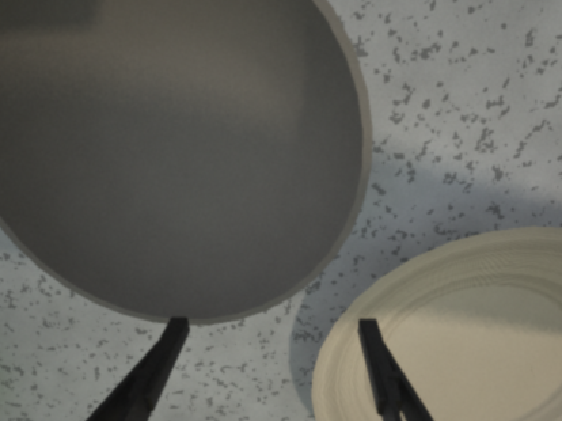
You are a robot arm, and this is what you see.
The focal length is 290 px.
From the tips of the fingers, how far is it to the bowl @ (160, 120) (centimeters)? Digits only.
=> 9.9
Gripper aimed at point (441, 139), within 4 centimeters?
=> No
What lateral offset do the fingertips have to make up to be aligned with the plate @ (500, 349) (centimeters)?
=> right 12.6
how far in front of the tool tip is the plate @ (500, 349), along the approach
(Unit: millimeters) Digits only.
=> 44
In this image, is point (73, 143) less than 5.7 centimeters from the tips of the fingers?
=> No
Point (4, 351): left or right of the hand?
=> left
